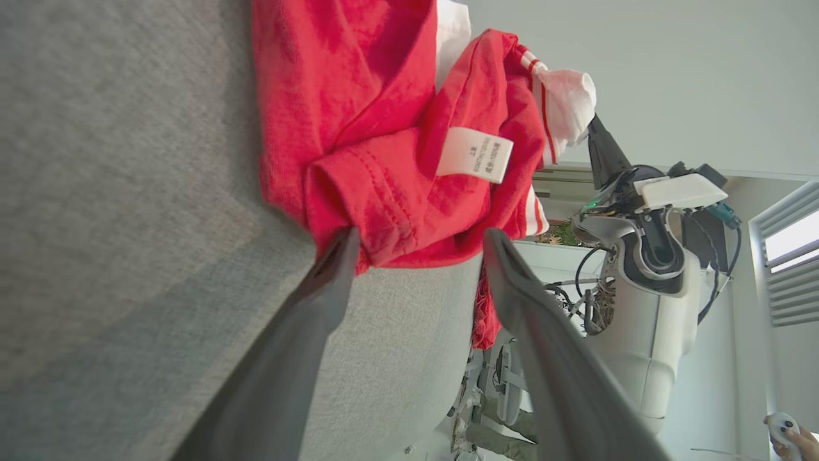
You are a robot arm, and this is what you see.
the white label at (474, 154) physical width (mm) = 19
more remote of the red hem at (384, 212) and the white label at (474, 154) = white label
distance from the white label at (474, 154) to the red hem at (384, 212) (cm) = 5
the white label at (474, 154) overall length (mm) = 27
